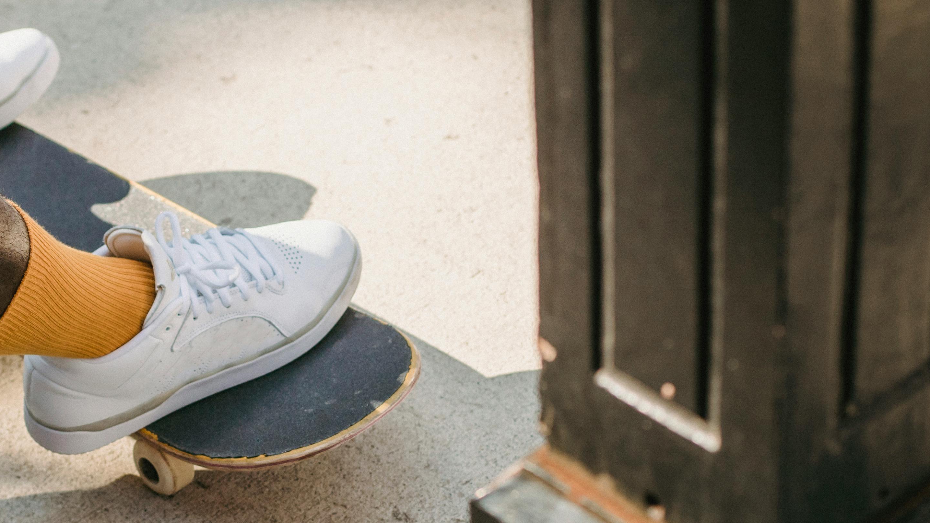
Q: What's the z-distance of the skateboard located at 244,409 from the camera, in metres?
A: 1.880 m.
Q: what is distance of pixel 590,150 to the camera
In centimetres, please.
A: 108.3 cm.
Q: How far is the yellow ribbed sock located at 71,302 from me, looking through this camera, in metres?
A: 1.744 m.
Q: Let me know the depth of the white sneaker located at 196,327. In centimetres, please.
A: 184.3 cm.
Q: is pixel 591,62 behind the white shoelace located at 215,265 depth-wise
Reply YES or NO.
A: NO.
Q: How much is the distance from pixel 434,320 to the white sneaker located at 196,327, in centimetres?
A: 29.6 cm.
